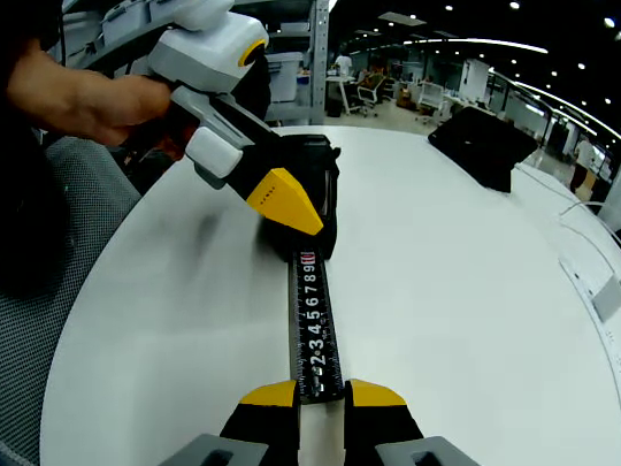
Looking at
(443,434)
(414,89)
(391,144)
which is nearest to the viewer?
(443,434)

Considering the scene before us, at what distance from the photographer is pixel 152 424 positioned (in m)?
0.090

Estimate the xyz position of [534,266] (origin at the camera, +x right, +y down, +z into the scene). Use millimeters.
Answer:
(258, 30, 192)

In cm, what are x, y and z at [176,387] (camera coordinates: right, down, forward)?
(-8.7, 9.3, 11.3)

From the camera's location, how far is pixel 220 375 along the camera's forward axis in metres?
0.123

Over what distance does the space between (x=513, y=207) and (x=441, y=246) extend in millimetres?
217

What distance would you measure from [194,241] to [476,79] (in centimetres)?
605.3

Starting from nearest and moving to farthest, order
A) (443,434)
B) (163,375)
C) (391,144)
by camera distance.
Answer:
(443,434), (163,375), (391,144)

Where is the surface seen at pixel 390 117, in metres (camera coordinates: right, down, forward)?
(1.339, -2.027, 3.734)

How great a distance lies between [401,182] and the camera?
0.314 meters

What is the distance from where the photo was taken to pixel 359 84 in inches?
156.70

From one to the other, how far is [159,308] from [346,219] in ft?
0.627

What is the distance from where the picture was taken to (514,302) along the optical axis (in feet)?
0.518

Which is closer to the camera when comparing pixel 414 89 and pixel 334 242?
pixel 334 242

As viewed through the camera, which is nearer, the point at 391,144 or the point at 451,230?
the point at 451,230

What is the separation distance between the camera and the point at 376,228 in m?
0.234

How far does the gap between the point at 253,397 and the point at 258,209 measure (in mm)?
113

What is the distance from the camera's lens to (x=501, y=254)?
0.205 m

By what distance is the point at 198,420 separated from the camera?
3.89 inches

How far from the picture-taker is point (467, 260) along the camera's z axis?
0.199m

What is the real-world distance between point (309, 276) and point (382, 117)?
13.895 feet

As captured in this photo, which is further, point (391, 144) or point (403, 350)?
point (391, 144)

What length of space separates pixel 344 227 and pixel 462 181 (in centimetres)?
25.3
